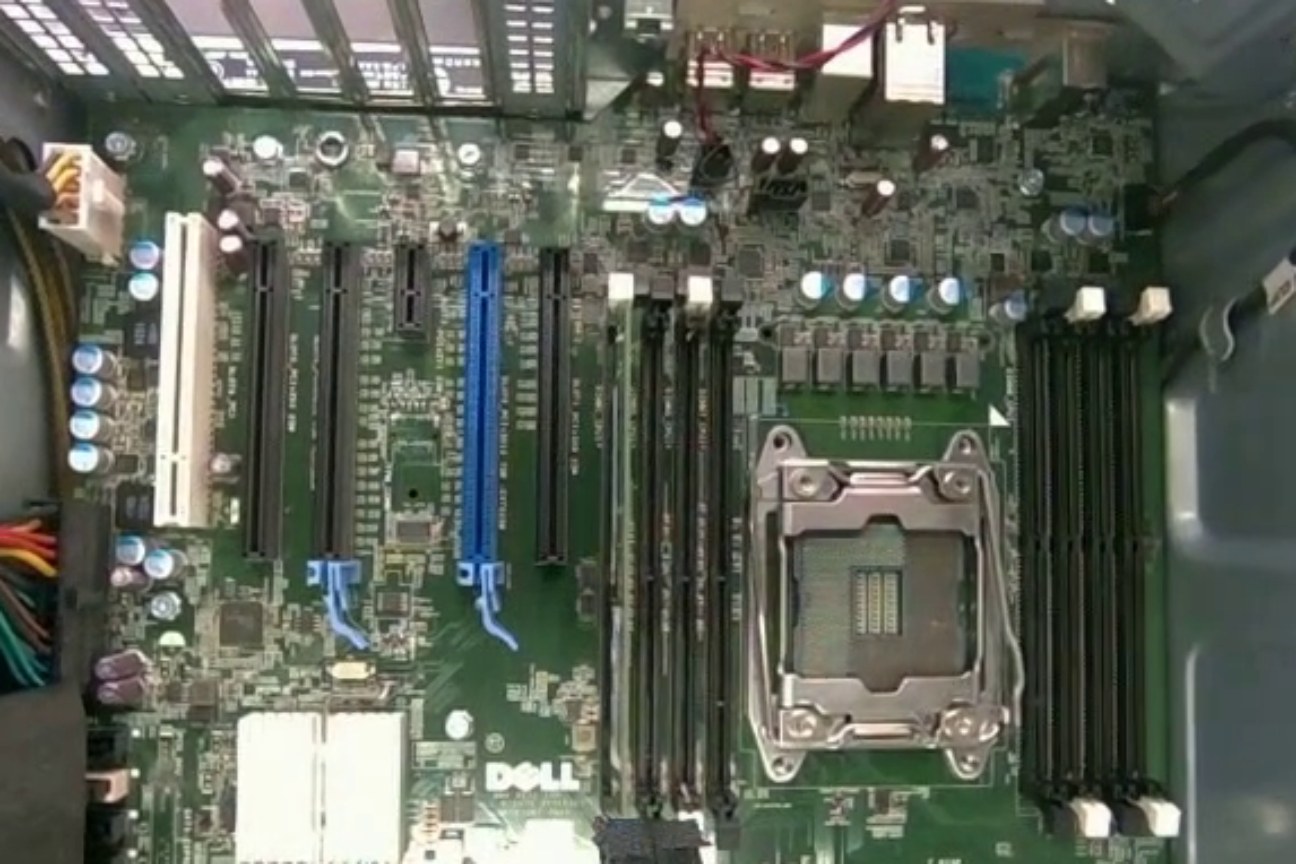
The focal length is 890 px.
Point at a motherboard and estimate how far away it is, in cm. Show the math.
Position in the image: (641, 462)
Opposite edges: (115, 576), (1159, 546)
Size in the image = √((1159 - 115)² + (576 - 546)²) = 1044 px
Physical size ≈ 30.2 cm
Depth = focal length · physical size / size in the image = 890 · 30.2 / 1044 = 25.7 cm
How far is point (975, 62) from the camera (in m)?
0.26
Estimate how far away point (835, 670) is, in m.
0.26
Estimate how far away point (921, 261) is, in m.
0.27
